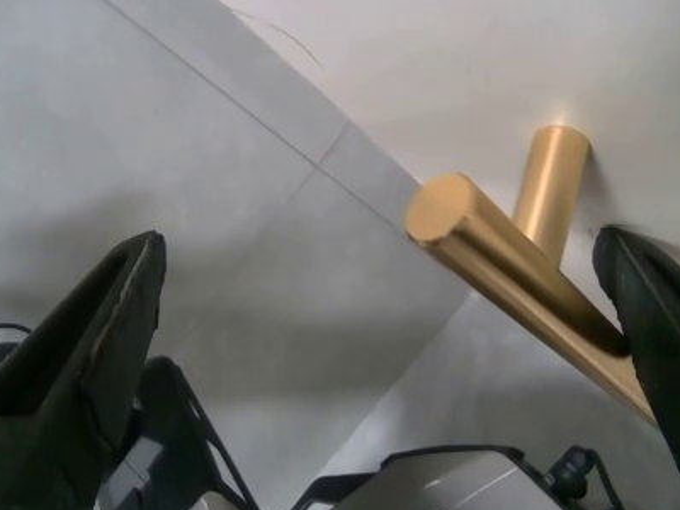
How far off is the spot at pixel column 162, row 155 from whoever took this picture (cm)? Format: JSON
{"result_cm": 59.0}
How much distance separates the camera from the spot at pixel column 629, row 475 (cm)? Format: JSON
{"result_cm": 66.8}
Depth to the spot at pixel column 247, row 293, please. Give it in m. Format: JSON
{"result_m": 0.737}
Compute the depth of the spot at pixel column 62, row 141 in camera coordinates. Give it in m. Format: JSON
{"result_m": 0.549}
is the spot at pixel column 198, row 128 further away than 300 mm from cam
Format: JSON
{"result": true}
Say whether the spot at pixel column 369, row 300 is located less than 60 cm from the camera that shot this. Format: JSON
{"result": false}
